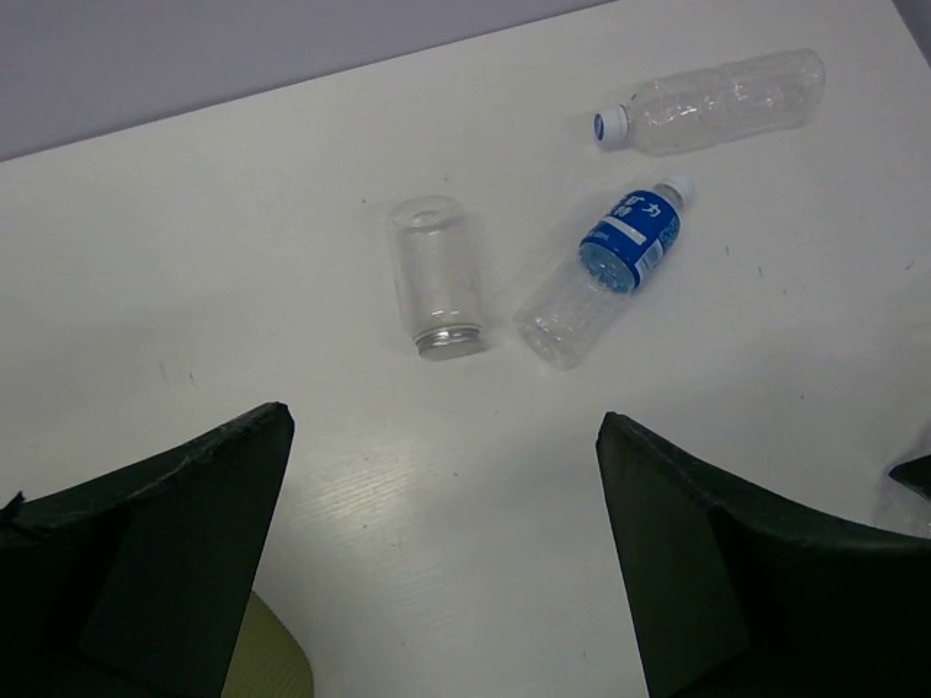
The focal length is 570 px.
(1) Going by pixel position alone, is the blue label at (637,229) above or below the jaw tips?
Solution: above
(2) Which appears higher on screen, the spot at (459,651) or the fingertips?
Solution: the fingertips
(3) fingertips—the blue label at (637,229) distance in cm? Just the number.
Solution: 37.3
